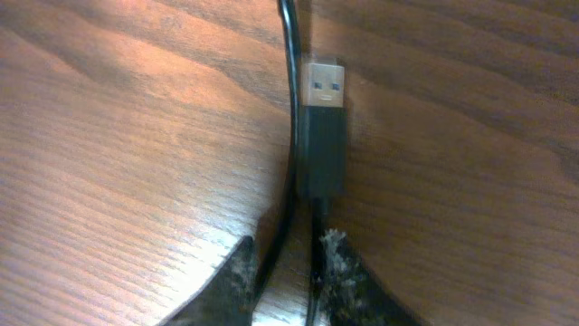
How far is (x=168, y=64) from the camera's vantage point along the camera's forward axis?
0.351ft

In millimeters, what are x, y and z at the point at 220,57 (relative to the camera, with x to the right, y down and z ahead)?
(-24, -37, 104)

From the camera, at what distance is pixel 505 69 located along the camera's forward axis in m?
0.089

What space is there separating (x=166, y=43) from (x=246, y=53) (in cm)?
3.1

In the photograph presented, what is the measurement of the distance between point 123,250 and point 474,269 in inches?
4.81

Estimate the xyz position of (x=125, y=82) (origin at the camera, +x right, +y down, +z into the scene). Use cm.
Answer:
(-6.1, -3.0, 11.0)

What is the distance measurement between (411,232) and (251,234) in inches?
2.09

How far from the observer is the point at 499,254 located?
0.295 ft

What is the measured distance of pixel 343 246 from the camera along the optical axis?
0.300 ft

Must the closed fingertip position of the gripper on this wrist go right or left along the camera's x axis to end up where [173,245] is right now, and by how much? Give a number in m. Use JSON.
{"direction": "left", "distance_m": 0.041}

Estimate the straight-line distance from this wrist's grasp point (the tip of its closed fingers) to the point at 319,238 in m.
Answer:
0.015

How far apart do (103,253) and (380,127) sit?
112 mm

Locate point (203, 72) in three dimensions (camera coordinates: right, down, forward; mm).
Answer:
(-30, -32, 105)

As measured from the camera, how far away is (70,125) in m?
0.114

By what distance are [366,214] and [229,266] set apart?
0.152 ft

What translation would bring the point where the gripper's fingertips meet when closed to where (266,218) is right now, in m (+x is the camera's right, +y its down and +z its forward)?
(-0.007, -0.015, 0.007)

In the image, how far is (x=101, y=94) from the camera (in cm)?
11.1

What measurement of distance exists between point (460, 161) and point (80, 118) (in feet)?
0.450

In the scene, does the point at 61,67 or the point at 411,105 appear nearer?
the point at 411,105

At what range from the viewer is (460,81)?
9.1cm

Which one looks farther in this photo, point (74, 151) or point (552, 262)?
point (74, 151)

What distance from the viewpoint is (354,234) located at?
97mm

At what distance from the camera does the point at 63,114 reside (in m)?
0.114

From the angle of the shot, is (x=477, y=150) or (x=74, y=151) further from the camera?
(x=74, y=151)

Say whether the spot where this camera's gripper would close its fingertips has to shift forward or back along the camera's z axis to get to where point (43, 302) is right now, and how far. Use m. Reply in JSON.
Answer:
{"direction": "forward", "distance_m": 0.021}
